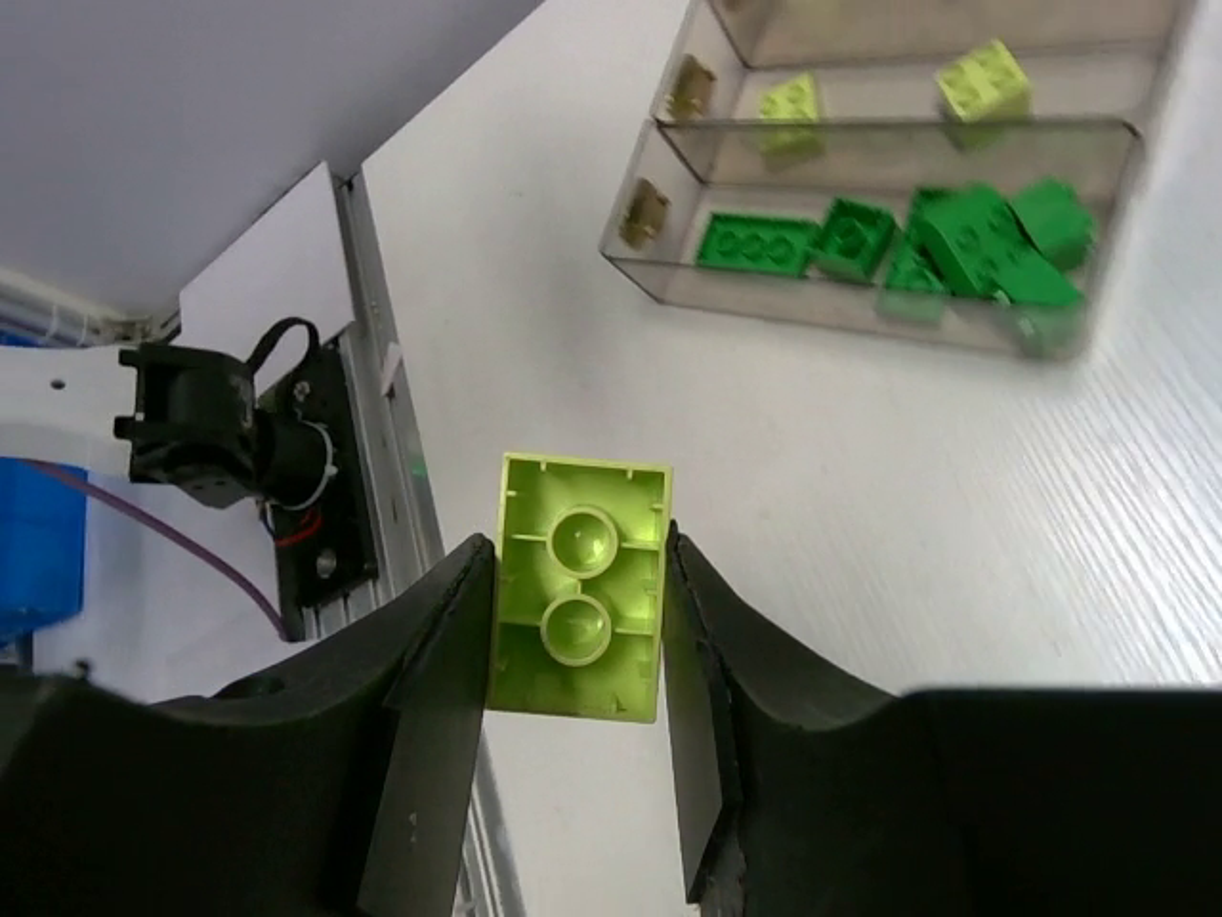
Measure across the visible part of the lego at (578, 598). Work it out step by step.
True span ≈ 4.7 cm
Opposite edges: (571, 715), (588, 462)
Span in the image = √((588 − 571)² + (715 − 462)²) = 254 px
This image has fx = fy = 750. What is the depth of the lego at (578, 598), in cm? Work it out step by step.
Distance from the camera = focal length × true span / span in the image = 750 × 4.7 / 254 = 13.9 cm
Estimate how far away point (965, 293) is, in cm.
33.2
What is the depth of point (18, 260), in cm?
67.4
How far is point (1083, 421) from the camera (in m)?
0.317
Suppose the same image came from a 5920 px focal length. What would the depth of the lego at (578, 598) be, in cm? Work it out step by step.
Distance from the camera = focal length × true span / span in the image = 5920 × 4.7 / 254 = 109.5 cm
